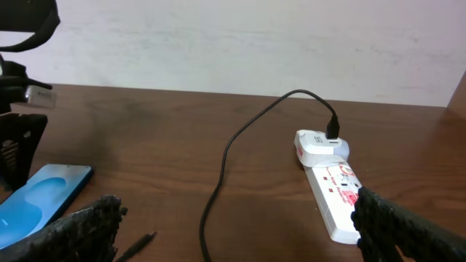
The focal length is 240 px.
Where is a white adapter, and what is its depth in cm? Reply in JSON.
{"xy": [322, 153], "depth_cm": 34.0}
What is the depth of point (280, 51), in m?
0.56
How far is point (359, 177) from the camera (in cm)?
35.7
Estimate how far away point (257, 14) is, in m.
0.53
